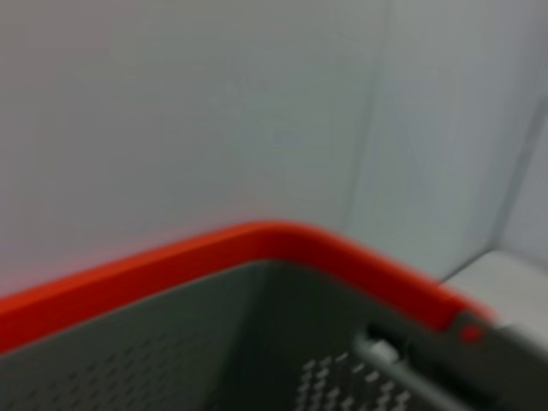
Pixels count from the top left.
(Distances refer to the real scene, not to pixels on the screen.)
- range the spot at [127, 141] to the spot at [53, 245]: 54 millimeters
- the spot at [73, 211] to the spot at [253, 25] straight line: 119 millimeters
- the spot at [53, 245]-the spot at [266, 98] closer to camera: the spot at [53, 245]
